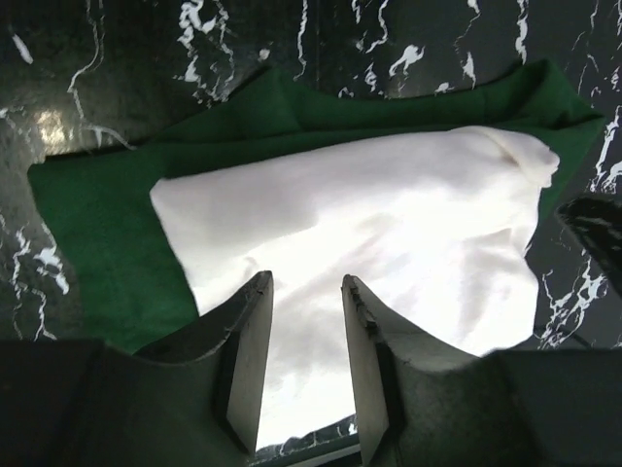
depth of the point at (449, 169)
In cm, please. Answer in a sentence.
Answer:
From the viewpoint of this photo, the point at (449, 169) is 19.1 cm away.
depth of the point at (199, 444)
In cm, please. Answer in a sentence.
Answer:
From the viewpoint of this photo, the point at (199, 444) is 6.5 cm away.
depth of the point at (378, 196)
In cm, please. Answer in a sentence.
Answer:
From the viewpoint of this photo, the point at (378, 196) is 17.7 cm away.
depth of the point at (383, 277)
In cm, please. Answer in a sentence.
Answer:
From the viewpoint of this photo, the point at (383, 277) is 21.0 cm away.
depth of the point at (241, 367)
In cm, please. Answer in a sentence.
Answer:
From the viewpoint of this photo, the point at (241, 367) is 8.9 cm away.
